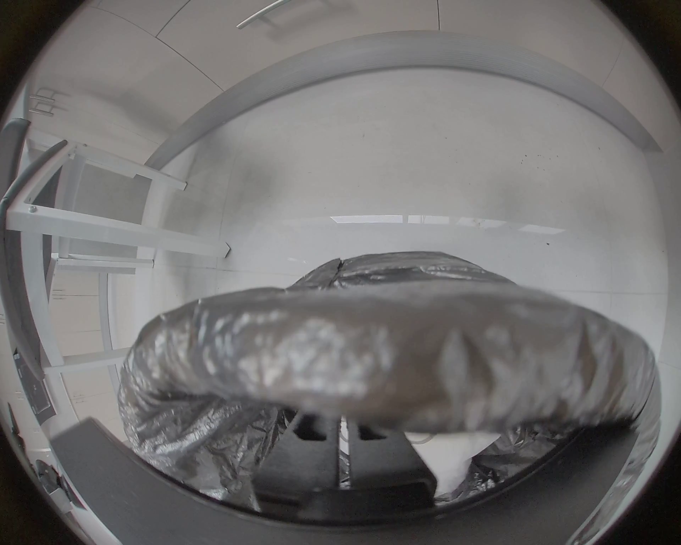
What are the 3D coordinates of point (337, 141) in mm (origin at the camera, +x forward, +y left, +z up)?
(290, 6, 237)

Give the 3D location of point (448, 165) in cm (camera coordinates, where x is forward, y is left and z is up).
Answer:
(23.0, -16.4, 16.2)

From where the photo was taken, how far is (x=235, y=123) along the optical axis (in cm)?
40.4

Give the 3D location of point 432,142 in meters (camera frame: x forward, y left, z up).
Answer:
(0.238, -0.148, 0.207)

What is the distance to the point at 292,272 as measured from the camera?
0.983 feet

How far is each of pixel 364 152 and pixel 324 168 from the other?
74 mm

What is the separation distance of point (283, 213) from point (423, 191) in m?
0.235

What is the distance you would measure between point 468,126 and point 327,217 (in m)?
0.290

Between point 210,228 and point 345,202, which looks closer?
point 345,202

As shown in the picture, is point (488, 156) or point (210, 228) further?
point (210, 228)

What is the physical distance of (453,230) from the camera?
226mm

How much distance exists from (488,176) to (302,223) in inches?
12.06

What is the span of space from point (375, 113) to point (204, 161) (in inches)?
20.37

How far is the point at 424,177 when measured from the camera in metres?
0.241

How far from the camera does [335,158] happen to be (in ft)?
0.948

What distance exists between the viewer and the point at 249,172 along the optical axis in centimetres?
35.5

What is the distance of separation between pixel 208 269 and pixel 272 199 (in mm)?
233

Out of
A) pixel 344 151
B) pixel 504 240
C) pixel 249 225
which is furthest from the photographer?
pixel 249 225

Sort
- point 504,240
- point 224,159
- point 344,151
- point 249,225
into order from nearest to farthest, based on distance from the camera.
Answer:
point 504,240 → point 344,151 → point 249,225 → point 224,159

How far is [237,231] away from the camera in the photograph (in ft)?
1.150

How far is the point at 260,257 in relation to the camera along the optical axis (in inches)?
12.76

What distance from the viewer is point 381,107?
267mm

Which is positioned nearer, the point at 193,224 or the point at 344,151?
the point at 344,151
